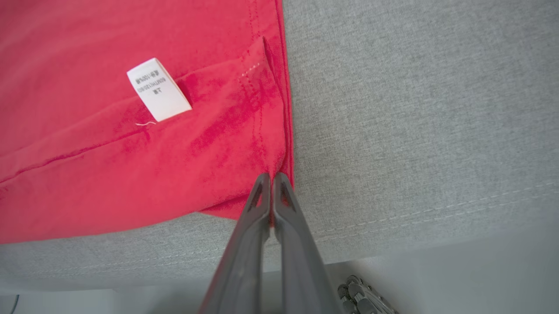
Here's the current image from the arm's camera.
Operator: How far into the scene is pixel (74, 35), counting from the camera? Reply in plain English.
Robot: It's about 14.4 centimeters away.
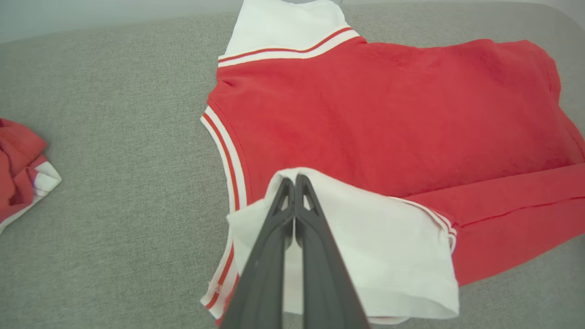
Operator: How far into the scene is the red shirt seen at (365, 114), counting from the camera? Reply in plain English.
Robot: It's about 20.2 centimeters away.
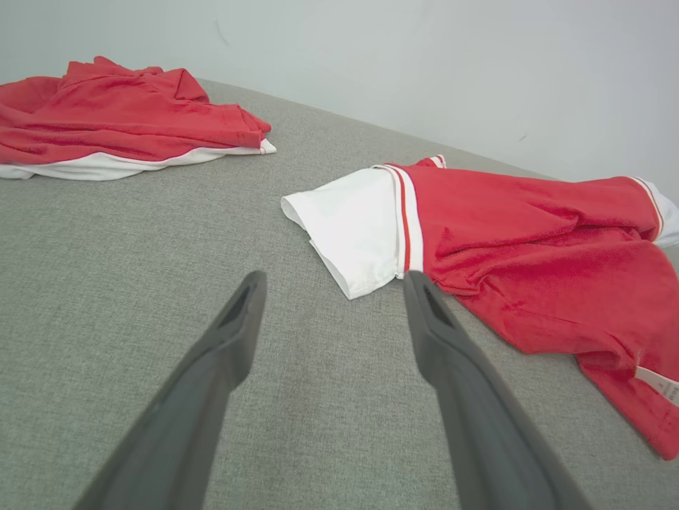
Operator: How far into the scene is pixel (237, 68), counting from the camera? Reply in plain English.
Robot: It's about 58.0 centimeters away.
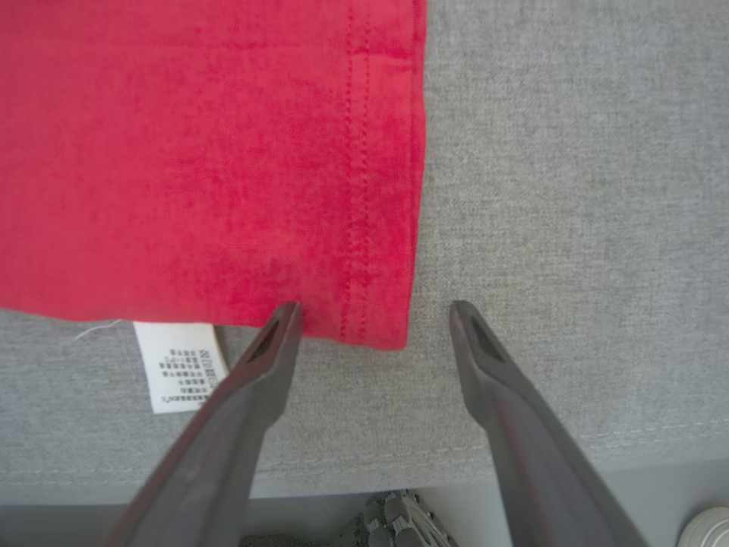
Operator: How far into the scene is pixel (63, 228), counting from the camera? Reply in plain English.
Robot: It's about 10.5 centimeters away.
